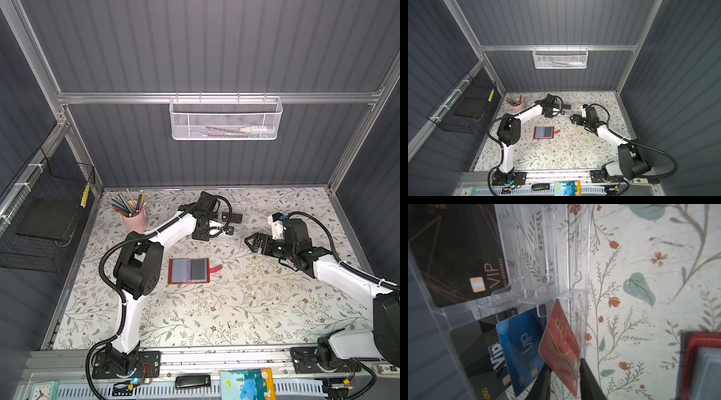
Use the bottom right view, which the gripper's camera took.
To line the gripper up with the blue card located at (523,348), it needs to move 4.1 centimetres to the left.
To be level with the blue card located at (523,348), the gripper must still advance 1.5 centimetres.
